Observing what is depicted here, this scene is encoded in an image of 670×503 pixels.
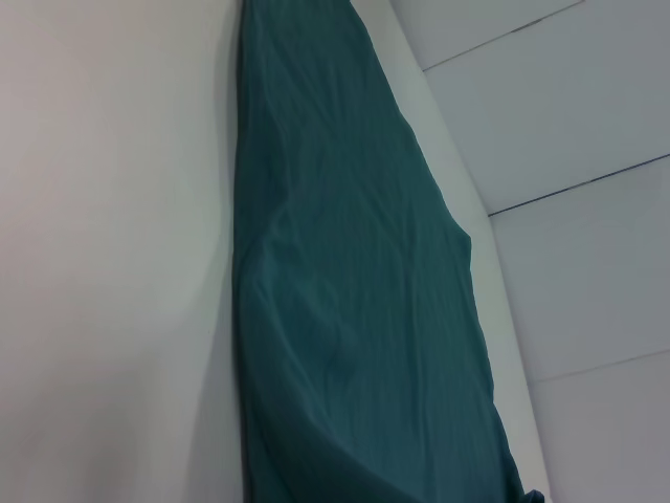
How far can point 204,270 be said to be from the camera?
257mm

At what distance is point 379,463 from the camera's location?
35.8 cm

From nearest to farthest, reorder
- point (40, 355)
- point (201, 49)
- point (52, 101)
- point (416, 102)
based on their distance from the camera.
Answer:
point (40, 355)
point (52, 101)
point (201, 49)
point (416, 102)

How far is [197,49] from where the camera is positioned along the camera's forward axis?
1.038ft

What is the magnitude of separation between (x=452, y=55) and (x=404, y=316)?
2.169ft

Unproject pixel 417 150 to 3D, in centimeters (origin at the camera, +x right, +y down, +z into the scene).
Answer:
(10.6, -12.6, 75.9)

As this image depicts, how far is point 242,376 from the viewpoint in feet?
0.843

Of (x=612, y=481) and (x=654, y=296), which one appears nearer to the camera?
(x=612, y=481)

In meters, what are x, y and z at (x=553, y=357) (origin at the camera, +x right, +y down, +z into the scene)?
(0.381, 0.173, 1.089)

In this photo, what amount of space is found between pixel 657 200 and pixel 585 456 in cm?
49.3

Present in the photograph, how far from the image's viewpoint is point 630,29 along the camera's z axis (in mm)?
1002

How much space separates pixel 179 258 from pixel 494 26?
0.889 meters

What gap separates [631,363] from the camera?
102.6 cm

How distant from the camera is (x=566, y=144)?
1.174 meters

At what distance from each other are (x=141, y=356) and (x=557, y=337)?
3.331 ft

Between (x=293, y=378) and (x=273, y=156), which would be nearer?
(x=293, y=378)

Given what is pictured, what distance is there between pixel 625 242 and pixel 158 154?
3.544ft

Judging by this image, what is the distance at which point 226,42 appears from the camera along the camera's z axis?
354 millimetres

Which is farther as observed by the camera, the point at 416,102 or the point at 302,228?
the point at 416,102

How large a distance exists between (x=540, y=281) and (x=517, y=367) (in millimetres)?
218

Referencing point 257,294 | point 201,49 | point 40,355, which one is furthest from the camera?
point 201,49

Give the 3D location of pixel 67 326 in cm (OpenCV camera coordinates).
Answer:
(-7.4, 2.0, 18.1)

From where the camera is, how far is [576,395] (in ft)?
3.385
